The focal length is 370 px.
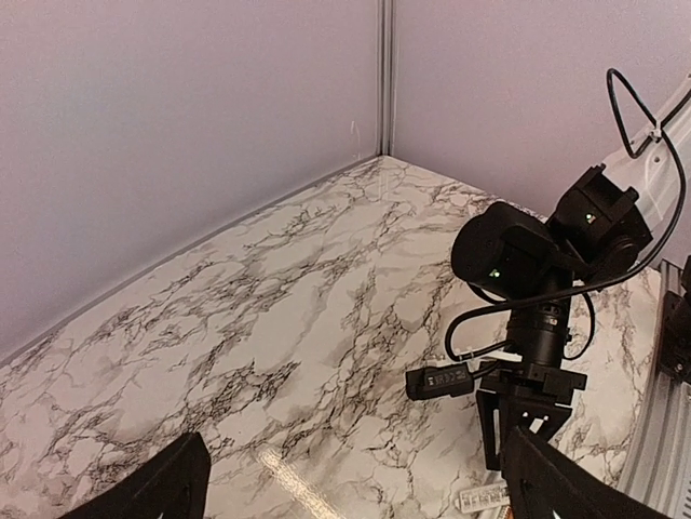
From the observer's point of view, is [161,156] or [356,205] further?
[356,205]

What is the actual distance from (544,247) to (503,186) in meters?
0.549

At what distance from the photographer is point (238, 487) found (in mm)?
299

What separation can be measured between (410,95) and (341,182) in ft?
0.938

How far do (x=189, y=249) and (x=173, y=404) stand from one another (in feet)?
1.024

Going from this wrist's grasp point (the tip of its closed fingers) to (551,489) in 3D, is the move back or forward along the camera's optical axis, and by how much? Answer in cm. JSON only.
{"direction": "back", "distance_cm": 2.8}

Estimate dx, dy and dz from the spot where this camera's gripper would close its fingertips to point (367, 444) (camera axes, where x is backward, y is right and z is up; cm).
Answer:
(-24.5, 1.4, -12.5)

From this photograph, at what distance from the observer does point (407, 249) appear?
0.587 meters

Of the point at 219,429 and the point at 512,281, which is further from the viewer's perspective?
the point at 219,429

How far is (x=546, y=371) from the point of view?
24.7cm

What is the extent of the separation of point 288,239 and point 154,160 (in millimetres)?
266

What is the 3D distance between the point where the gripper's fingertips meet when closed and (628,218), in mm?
273

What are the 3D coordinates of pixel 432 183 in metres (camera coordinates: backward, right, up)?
(-0.770, 0.175, 0.183)

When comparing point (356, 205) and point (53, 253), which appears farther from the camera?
point (356, 205)

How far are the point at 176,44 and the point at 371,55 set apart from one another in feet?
1.563

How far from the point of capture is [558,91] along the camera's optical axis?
0.568 meters

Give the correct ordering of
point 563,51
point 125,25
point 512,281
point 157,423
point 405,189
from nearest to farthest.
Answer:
point 512,281
point 157,423
point 125,25
point 563,51
point 405,189

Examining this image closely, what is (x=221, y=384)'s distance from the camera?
39.3 cm

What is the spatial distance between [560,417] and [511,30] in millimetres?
682

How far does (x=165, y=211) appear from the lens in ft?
1.876

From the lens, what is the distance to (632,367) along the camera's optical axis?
0.381 meters

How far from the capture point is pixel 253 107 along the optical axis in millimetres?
612

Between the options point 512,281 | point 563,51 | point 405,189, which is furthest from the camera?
point 405,189

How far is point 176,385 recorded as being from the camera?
0.389 m

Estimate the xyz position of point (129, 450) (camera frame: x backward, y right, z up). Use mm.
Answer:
(-317, -247, -202)

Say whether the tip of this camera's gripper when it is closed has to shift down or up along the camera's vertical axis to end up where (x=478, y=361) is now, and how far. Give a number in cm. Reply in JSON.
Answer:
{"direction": "down", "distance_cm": 3.0}

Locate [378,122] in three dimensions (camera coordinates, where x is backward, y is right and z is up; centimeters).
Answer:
(-88.4, 6.7, 37.0)
